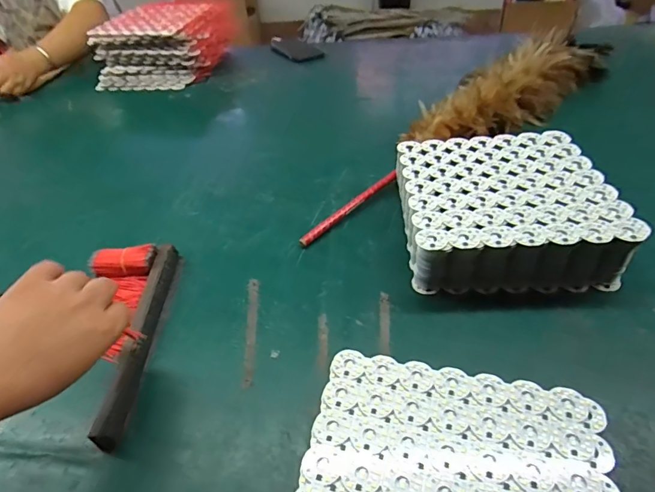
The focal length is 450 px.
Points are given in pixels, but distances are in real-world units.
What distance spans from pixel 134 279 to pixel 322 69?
2.362 ft

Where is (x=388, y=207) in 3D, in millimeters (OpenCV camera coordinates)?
(81, -51, 590)

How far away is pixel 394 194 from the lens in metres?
0.604

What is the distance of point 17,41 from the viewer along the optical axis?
4.356ft

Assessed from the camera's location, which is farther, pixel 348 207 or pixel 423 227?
pixel 348 207

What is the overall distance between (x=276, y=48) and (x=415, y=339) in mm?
930

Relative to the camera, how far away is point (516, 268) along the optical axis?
17.99 inches

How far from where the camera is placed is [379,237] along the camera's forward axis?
552mm

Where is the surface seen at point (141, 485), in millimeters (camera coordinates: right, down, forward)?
(-146, 188, 350)

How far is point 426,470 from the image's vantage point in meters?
0.338

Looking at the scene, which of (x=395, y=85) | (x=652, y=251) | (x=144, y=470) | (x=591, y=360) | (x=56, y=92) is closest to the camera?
(x=144, y=470)

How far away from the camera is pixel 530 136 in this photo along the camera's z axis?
1.896 ft

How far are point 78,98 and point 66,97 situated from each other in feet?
0.105

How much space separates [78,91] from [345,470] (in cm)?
106.6

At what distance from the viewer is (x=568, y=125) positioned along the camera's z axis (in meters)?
0.832

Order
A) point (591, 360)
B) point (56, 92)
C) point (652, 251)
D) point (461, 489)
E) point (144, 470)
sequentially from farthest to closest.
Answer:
point (56, 92) > point (652, 251) > point (591, 360) > point (144, 470) > point (461, 489)

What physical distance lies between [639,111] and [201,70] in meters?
0.891

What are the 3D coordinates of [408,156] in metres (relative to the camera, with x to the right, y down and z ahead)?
(0.102, -0.112, 0.561)

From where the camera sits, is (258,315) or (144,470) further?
(258,315)

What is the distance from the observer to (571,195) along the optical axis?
1.558 feet

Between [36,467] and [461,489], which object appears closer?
[461,489]

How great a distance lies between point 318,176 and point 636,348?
0.451 metres

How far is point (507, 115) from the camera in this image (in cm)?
70.4
